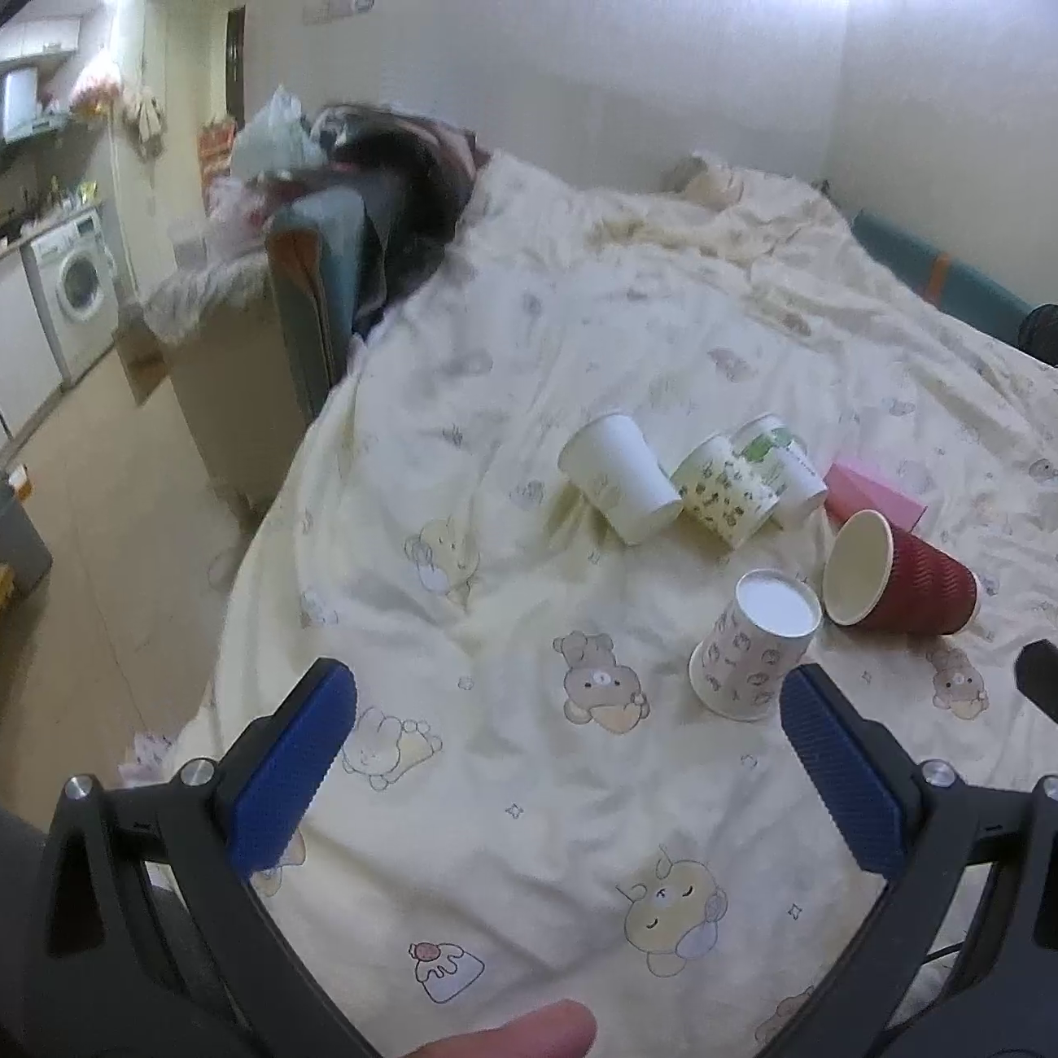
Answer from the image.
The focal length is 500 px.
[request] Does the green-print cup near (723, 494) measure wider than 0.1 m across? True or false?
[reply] false
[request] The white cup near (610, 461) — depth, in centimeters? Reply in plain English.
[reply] Along the camera's viewing axis, the white cup near (610, 461) is 35.3 cm out.
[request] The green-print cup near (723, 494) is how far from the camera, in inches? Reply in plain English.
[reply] The green-print cup near (723, 494) appears at a camera distance of 14.1 in.
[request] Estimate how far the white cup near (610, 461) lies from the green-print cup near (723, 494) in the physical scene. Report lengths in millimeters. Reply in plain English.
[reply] The actual distance between the green-print cup near (723, 494) and the white cup near (610, 461) is close to 88 mm.
